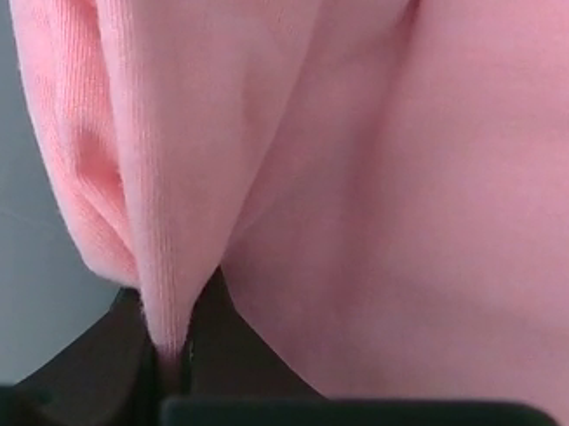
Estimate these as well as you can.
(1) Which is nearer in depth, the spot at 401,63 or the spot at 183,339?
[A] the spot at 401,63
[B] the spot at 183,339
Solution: B
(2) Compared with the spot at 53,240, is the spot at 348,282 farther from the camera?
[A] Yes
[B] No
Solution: B
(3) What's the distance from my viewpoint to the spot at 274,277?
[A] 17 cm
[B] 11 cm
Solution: A
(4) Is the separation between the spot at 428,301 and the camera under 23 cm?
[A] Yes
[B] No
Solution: A
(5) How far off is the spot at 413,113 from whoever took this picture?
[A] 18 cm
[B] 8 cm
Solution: A
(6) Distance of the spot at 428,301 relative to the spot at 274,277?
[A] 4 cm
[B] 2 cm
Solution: A
